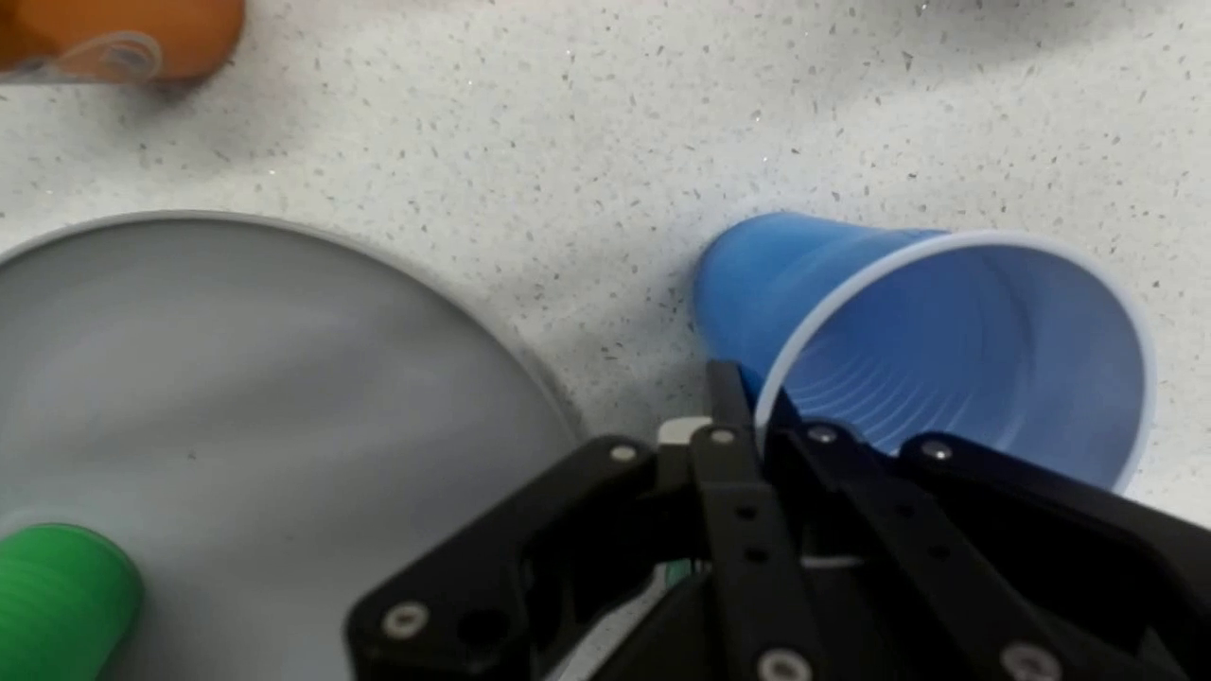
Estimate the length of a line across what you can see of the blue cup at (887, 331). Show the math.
True size ≈ 12.6 cm
Edges: (694, 299), (1154, 376)
Size in pixels = √((1154 - 694)² + (376 - 299)²) = 466 px
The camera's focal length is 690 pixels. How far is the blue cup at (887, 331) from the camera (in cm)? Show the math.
Depth = focal length × true size / size in pixels = 690 × 12.6 / 466 = 18.7 cm
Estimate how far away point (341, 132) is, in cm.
22.8
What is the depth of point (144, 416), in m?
0.253
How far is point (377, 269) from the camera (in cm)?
24.1
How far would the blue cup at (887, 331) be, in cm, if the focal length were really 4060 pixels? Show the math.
Depth = focal length × true size / size in pixels = 4060 × 12.6 / 466 = 109.8 cm
